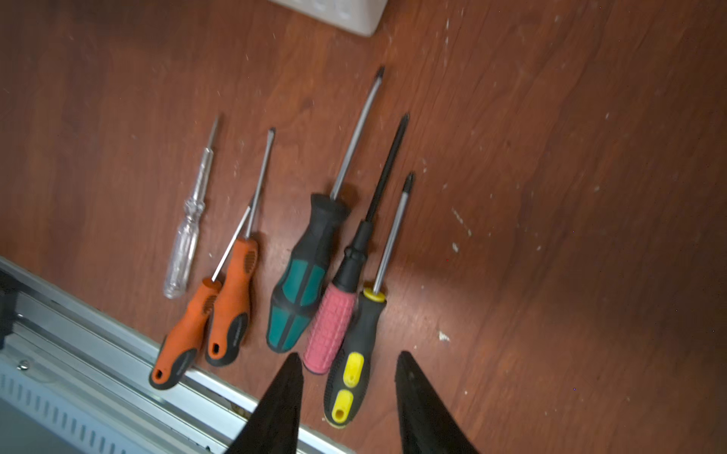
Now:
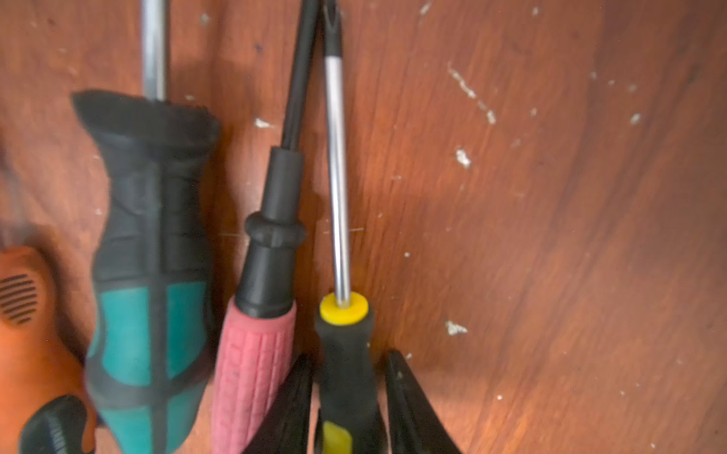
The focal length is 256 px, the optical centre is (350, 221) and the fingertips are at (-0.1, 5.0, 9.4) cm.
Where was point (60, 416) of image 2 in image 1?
[242, 322]
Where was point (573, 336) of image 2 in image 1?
[511, 361]
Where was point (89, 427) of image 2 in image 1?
[246, 332]
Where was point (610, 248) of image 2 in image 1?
[531, 311]
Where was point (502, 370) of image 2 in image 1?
[468, 373]
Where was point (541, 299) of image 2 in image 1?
[492, 332]
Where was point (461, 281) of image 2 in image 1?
[448, 309]
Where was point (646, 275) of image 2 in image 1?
[553, 332]
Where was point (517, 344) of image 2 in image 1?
[478, 357]
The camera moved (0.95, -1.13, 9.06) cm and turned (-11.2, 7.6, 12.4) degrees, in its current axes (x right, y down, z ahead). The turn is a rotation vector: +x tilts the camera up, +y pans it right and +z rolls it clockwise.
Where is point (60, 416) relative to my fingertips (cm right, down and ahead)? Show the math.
In image 1: (242, 322)
Lens distortion: small
With the camera's turn undone = (242, 322) rotated by (11.2, -7.6, -12.4) degrees = (228, 296)
Parallax in x = 228 - 60 = 168 px
Pixels from centre = 228 - 350 = -122 px
Depth = (focal length * move right - pixels from centre * move ahead) / parallax = (256 * 0.95 - (-122) * 9.06) / 168 = (243.2 - (-1105.32)) / 168 = 1348.52 / 168 = 8.0 cm
Right of the camera ≈ -9.2 cm
Down from the camera ≈ 5.8 cm
Offset = (right, down, depth) - fingertips = (-9.2, 5.8, 8.0) - (-0.1, 5.0, 9.4) = (-9.1, 0.8, -1.4) cm
If I closed now, would that point be between the fingertips? no
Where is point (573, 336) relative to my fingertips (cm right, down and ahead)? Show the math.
In image 1: (511, 361)
Lens distortion: small
With the camera's turn undone = (511, 361) rotated by (11.2, -7.6, -12.4) degrees = (476, 266)
Parallax in x = 476 - 573 = -97 px
Pixels from centre = 476 - 350 = 126 px
Depth = (focal length * move right - pixels from centre * move ahead) / parallax = (256 * 0.95 - 126 * 9.06) / (-97) = (243.2 - 1141.56) / (-97) = -898.36 / (-97) = 9.3 cm
Right of the camera ≈ 8.1 cm
Down from the camera ≈ 3.9 cm
Offset = (right, down, depth) - fingertips = (8.1, 3.9, 9.3) - (-0.1, 5.0, 9.4) = (8.2, -1.1, -0.1) cm
If I closed now, would that point be between the fingertips? no
